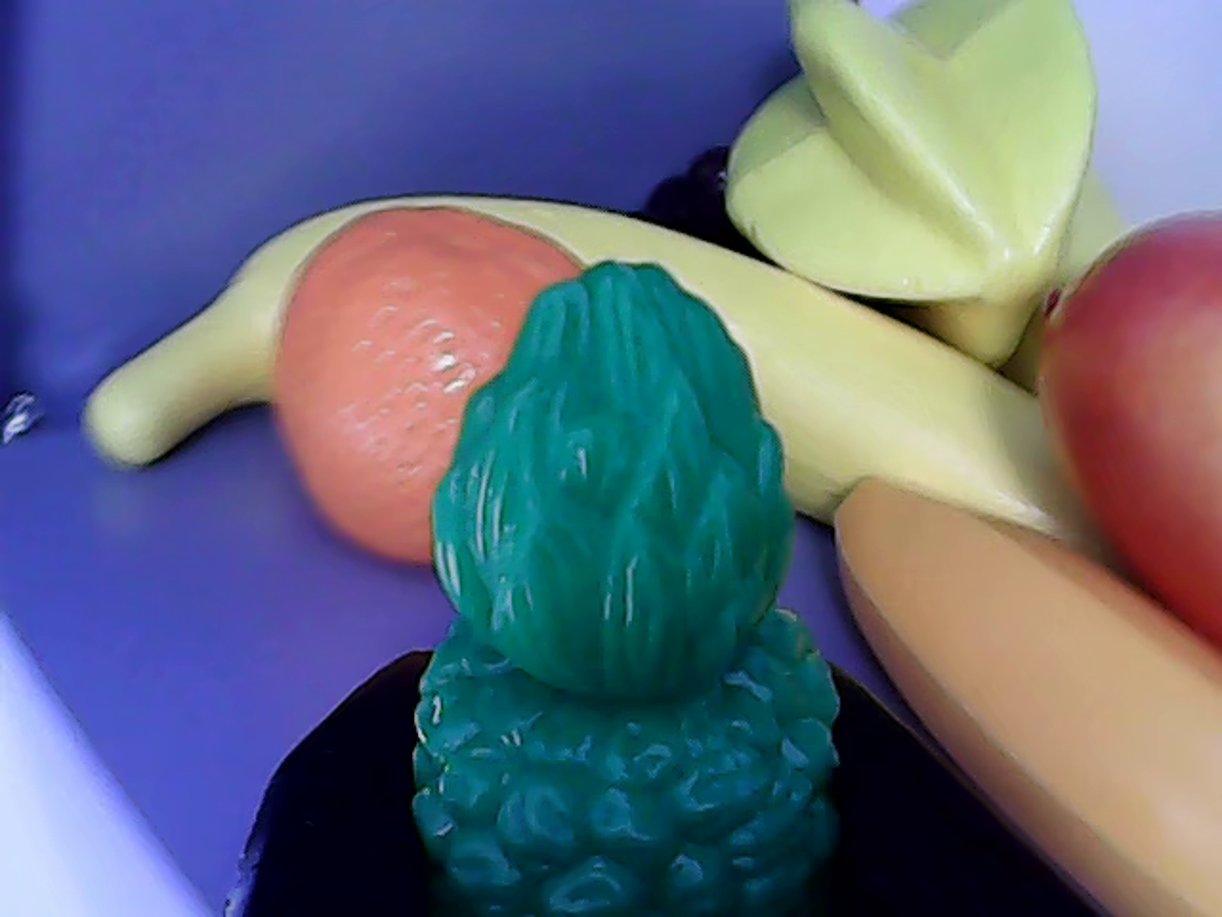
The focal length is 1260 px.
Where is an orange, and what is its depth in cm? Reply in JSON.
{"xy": [411, 373], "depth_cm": 15.9}
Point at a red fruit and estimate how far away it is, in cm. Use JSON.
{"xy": [1148, 423], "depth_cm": 13.8}
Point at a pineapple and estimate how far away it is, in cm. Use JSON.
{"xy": [621, 650], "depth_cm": 8.9}
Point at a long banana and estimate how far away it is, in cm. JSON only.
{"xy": [862, 381], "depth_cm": 18.9}
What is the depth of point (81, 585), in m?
0.168
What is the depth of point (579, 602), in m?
0.088
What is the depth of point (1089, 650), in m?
0.137
